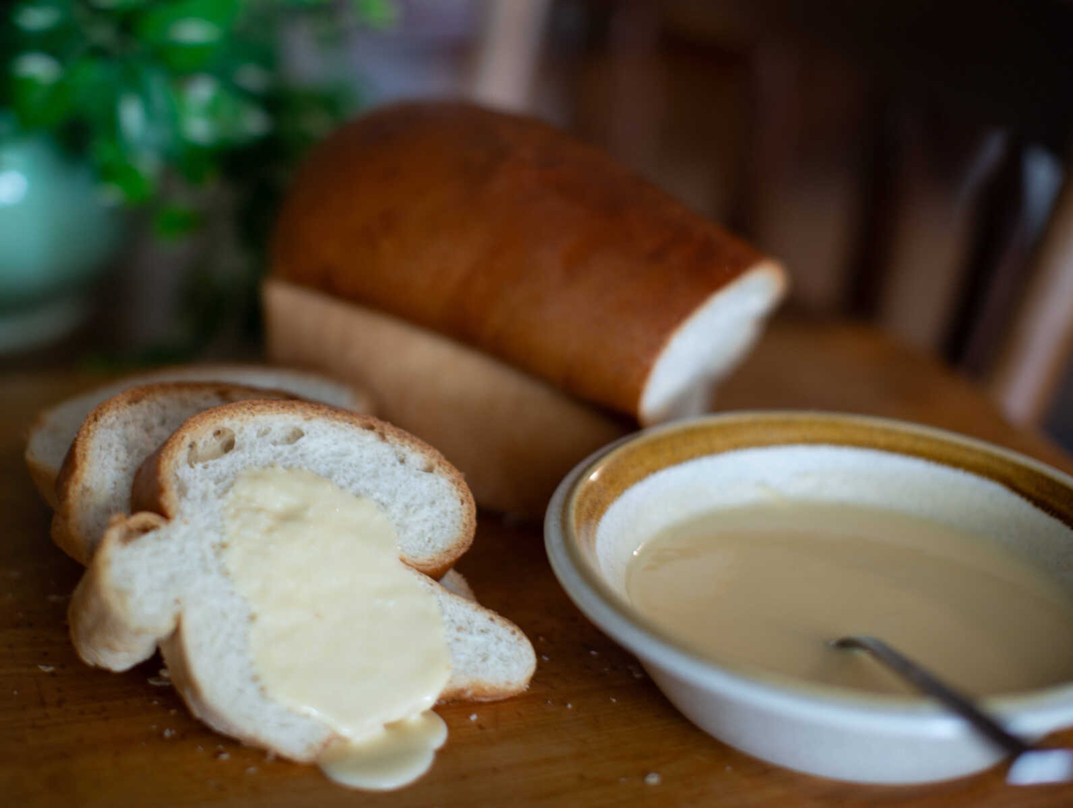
Width across the melted cheese spread on bread at (338,621), please.

53 millimeters

Kindly provide the distance between the melted cheese spread on bread at (338,621) and the bread slice with spread at (294,578).

18 millimeters

width check, the bread slice with spread at (294,578) vs 72 millimeters: is it wider

yes

